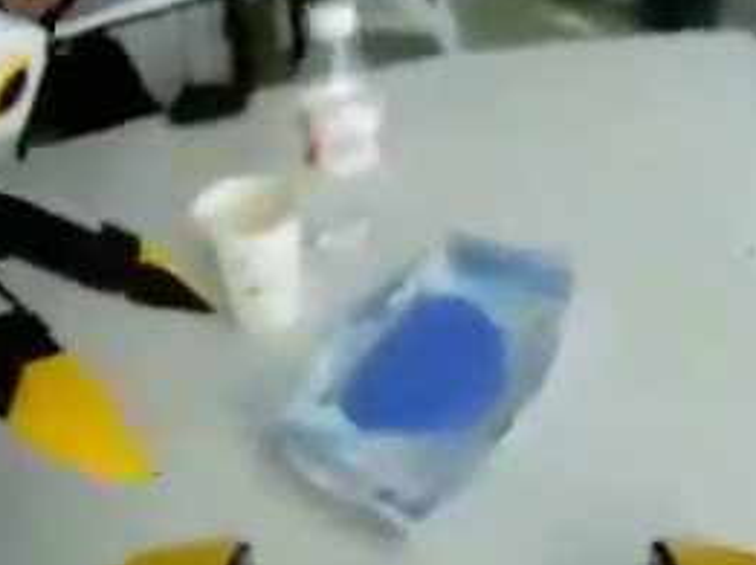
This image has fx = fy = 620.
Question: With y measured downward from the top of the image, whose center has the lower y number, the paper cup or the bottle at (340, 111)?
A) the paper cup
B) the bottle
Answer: B)

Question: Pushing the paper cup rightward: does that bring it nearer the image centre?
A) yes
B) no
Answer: A)

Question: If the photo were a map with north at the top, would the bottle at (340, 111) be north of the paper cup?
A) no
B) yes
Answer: B)

